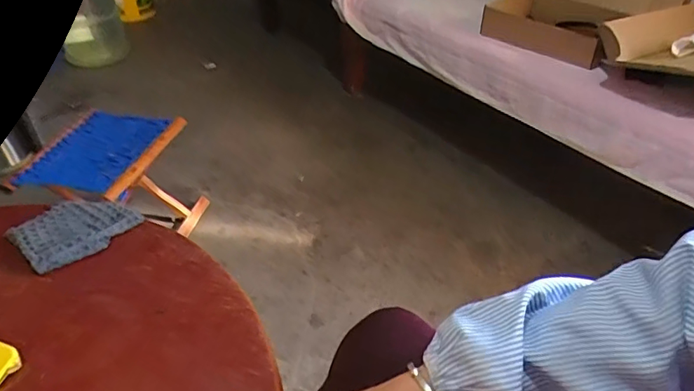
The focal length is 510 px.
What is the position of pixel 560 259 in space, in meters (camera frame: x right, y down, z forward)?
(0.635, 0.189, 1.484)

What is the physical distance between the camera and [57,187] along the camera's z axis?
1.12 metres

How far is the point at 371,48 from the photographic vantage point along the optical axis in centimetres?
166.3

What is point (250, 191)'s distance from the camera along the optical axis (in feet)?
5.14

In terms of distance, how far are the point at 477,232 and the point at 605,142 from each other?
453 millimetres

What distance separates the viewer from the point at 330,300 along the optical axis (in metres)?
1.22

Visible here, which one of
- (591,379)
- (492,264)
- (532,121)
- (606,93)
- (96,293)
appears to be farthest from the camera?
(492,264)

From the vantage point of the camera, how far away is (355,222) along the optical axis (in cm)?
139.5

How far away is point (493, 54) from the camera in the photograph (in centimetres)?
122.8

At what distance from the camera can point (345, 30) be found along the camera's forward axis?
1.71 metres

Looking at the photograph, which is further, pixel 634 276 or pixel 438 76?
pixel 438 76

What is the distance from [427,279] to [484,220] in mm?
287

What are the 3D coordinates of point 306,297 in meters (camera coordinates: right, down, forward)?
(-0.096, 0.247, 1.233)

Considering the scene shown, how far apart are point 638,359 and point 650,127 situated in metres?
0.82

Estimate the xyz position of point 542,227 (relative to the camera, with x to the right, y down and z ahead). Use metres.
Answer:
(0.577, 0.093, 1.475)

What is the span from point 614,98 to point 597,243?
0.54m

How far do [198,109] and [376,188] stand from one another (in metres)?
0.60

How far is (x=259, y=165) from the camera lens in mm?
1551

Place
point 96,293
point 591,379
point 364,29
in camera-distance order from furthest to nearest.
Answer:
point 364,29 > point 96,293 > point 591,379

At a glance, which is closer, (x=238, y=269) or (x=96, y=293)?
(x=96, y=293)

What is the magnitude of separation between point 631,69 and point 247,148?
105.2 cm

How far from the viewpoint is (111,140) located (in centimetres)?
124.4

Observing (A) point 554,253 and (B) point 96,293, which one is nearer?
(B) point 96,293
